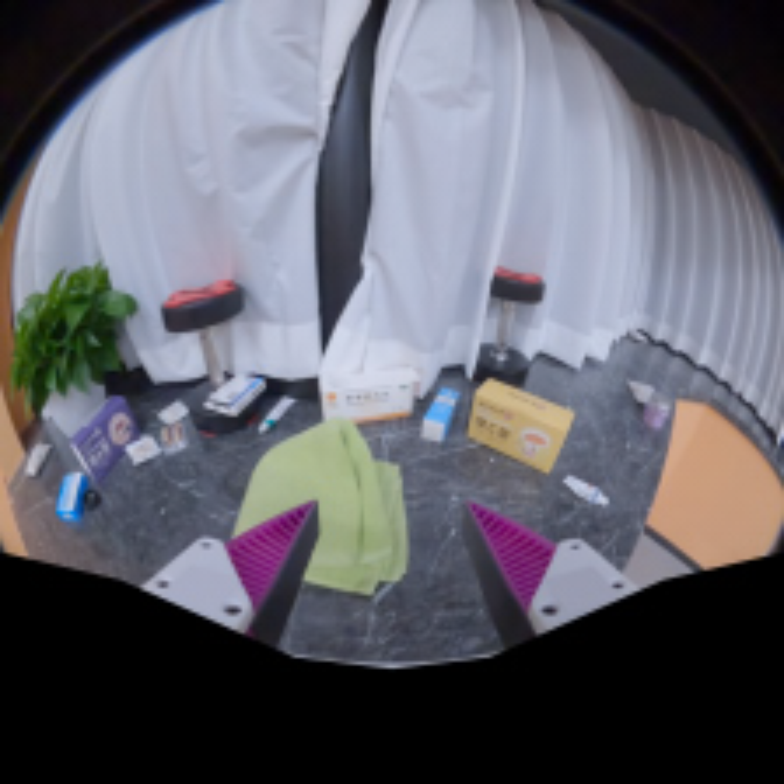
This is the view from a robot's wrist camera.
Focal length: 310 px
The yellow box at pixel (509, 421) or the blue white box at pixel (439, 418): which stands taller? the yellow box
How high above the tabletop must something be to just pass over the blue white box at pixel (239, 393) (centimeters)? 7.5 cm
